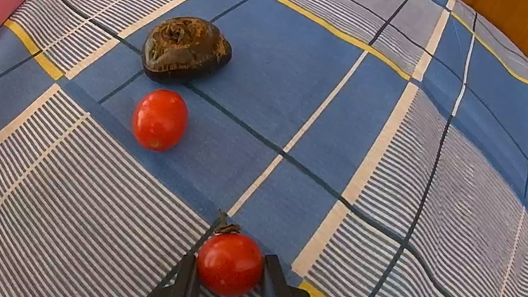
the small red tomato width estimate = 0.026 meters.
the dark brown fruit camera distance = 0.145 meters.
